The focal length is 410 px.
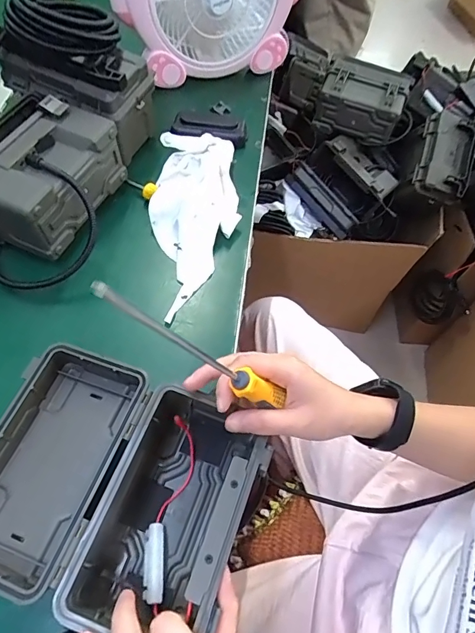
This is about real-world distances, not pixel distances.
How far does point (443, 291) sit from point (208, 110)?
0.703 meters

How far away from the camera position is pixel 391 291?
1.034m

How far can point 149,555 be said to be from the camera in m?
0.341

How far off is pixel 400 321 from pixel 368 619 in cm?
86.4

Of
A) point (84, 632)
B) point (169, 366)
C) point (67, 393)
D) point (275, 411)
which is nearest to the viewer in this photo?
point (84, 632)

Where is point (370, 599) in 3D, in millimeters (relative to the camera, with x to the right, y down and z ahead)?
(130, 279, 407)

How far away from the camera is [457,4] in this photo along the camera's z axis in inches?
71.29

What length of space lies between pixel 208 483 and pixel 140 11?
614mm

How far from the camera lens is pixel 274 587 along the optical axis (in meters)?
0.519

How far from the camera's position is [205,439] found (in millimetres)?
398

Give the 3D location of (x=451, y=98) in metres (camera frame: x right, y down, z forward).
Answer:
(0.444, -0.451, 0.858)

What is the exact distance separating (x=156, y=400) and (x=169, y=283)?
18.6 cm

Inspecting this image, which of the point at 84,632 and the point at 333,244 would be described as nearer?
the point at 84,632

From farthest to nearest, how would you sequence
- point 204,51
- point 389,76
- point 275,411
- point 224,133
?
point 389,76, point 204,51, point 224,133, point 275,411

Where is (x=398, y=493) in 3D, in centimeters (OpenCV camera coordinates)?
(18.1, 19.9, 46.6)

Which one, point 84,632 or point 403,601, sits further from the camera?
point 403,601

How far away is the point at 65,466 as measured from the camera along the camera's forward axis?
349 mm

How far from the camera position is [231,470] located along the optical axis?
32.0cm

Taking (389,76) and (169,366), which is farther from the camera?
(389,76)

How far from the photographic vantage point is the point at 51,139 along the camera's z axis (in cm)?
46.6

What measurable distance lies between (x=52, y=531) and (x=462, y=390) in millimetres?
902

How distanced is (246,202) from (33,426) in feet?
1.216

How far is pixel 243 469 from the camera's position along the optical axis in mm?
321
